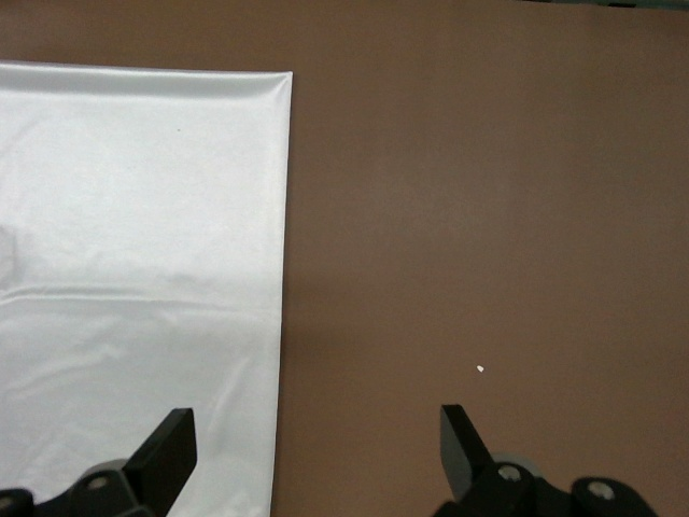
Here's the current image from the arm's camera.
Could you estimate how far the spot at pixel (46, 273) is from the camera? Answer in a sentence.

The spot at pixel (46, 273) is at a depth of 23.6 inches.

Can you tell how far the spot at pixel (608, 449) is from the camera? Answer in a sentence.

The depth of the spot at pixel (608, 449) is 23.8 inches.

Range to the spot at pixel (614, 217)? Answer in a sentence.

The spot at pixel (614, 217) has a depth from the camera of 23.1 inches.

